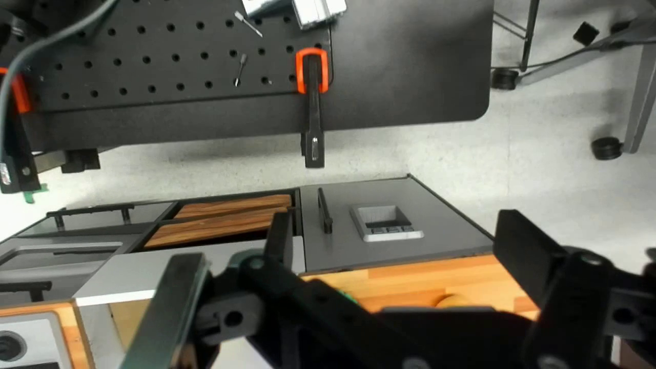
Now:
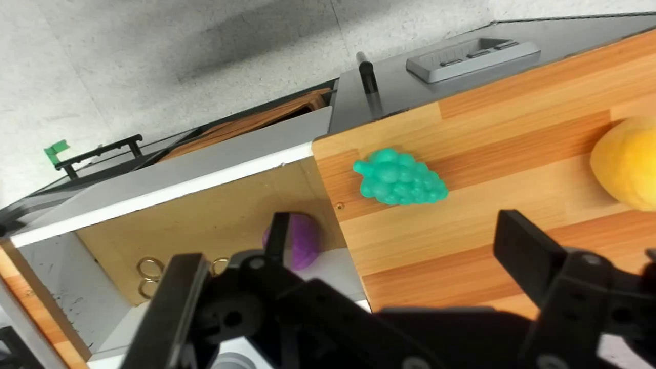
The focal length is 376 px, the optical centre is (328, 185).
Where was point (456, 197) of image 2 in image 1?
hidden
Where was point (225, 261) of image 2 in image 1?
hidden
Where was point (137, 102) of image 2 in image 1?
[126, 168]
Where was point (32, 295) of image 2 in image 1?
[79, 341]
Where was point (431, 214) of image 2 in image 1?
hidden
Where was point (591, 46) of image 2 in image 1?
[440, 256]
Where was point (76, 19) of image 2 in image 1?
hidden
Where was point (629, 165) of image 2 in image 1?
hidden
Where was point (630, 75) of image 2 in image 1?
[455, 274]
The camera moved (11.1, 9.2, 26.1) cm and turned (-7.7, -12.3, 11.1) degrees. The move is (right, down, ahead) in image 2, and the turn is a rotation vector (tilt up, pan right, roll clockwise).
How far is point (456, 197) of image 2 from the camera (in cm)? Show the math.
In image 1: hidden, so can't triangulate
Depth by eye ~ 31.8 cm
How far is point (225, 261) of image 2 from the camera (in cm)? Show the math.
In image 1: hidden, so can't triangulate
Depth by eye ~ 47.3 cm
